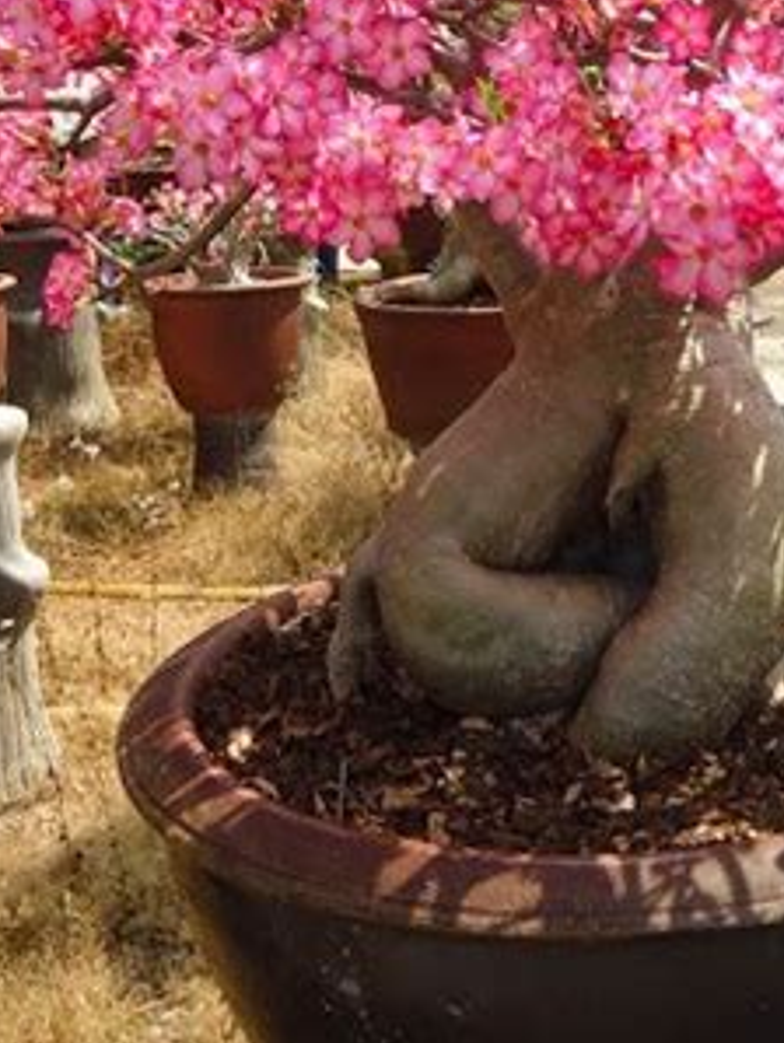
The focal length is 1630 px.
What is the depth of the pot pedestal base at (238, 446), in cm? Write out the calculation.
Endpoints: (193, 450), (272, 450)
True span: about 26.8 cm
Span in the image = 272 - 193 = 79 px
Distance from the camera = focal length * true span / span in the image = 1630 * 26.8 / 79 = 553.0 cm
